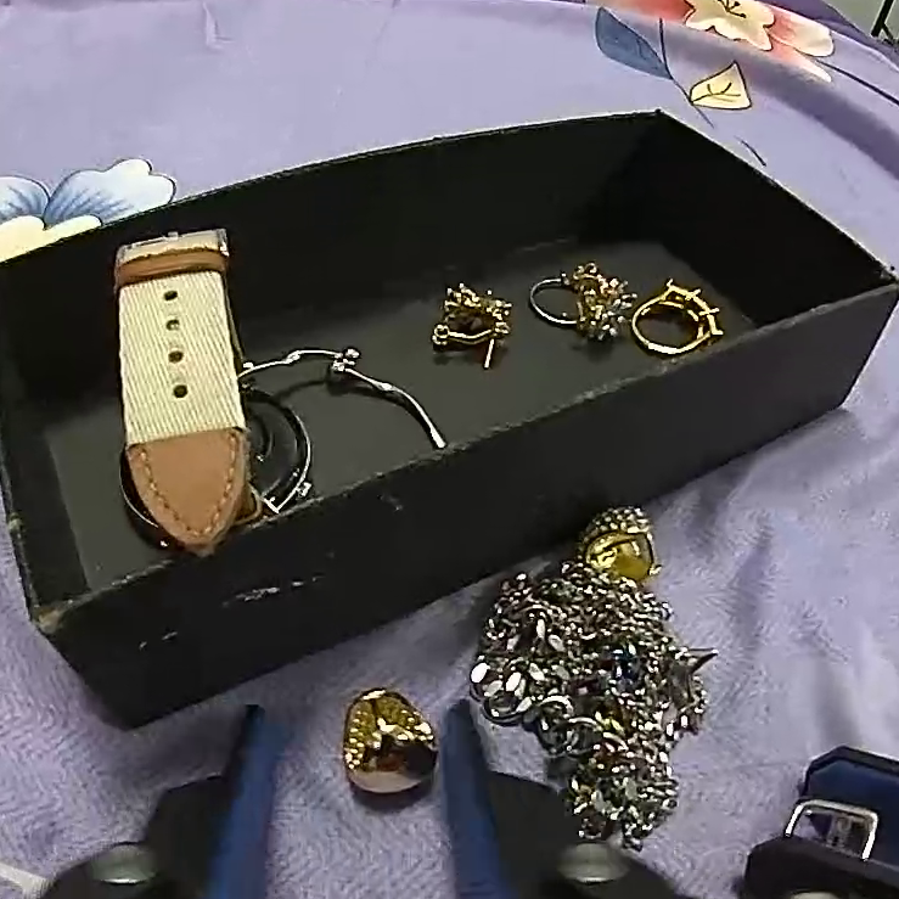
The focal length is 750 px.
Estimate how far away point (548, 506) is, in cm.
13.2
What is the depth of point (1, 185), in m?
0.233
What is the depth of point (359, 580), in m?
0.121
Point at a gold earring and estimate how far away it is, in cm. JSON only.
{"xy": [388, 747], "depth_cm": 12.0}
